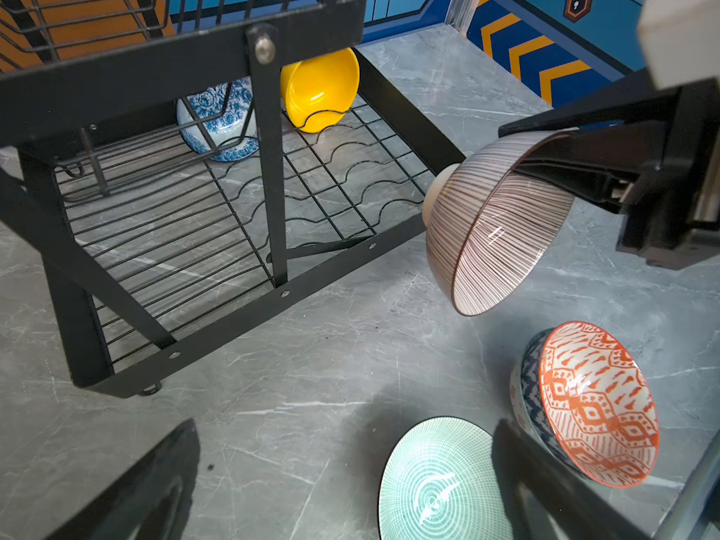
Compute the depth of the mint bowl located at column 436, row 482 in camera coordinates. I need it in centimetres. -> It's 26.1 cm away.
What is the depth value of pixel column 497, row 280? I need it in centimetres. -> Maybe 21.6 cm.
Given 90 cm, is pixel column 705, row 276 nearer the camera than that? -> yes
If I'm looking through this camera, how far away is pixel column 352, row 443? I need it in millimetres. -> About 276 mm.
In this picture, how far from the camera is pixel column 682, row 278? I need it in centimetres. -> Close to 42.4 cm.
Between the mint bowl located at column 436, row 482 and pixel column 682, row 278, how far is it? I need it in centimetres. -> Roughly 43.1 cm in a straight line.
